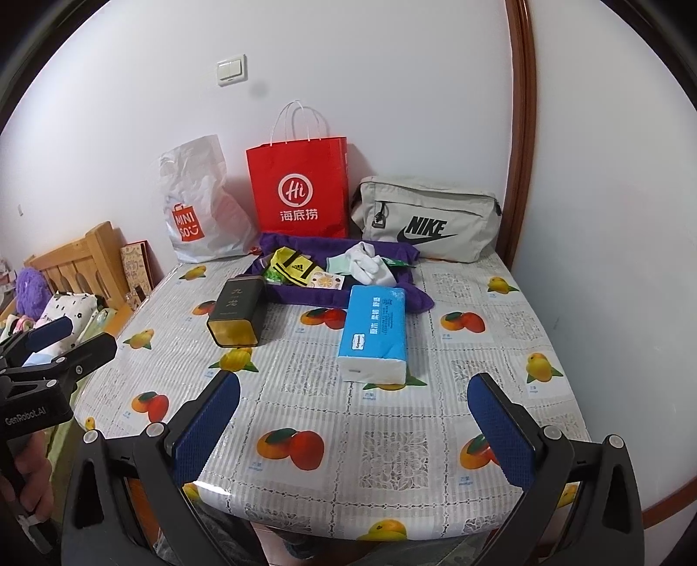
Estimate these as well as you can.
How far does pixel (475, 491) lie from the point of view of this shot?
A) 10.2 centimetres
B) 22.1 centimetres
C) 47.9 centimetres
B) 22.1 centimetres
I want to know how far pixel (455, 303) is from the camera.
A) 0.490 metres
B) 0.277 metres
A) 0.490 metres
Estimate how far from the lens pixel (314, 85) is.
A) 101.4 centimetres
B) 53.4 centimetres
B) 53.4 centimetres
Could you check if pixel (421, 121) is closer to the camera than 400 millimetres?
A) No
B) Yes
A) No
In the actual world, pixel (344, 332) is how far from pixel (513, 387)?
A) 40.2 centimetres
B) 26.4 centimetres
B) 26.4 centimetres
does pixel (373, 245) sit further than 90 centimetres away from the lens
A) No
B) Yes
A) No
